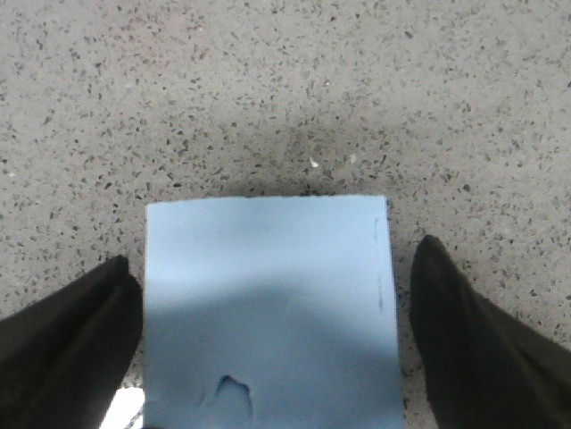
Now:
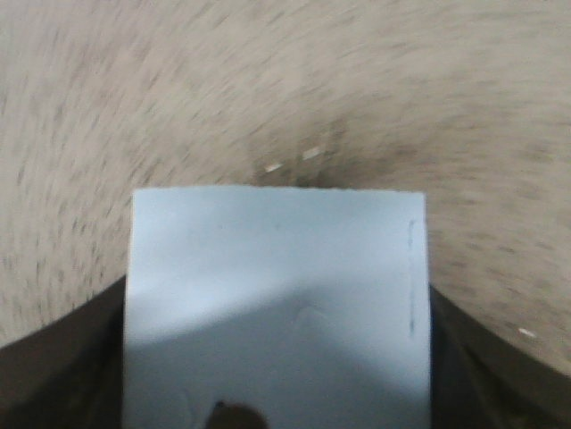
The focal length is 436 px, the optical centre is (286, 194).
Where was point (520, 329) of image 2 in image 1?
hidden
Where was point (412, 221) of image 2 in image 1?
moved
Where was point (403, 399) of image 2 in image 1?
moved
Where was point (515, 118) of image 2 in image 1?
out of view
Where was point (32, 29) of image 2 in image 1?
out of view
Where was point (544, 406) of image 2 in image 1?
on the gripper
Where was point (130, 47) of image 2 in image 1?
out of view
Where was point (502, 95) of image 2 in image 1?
out of view
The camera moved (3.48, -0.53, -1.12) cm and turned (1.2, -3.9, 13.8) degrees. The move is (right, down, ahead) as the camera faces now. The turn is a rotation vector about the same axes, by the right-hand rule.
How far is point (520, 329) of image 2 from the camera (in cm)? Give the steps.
In image 1: hidden, so can't triangulate
Depth ≈ 16.2 cm
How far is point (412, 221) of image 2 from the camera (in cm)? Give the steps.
In image 1: it moved, so can't triangulate
Depth ≈ 8.9 cm
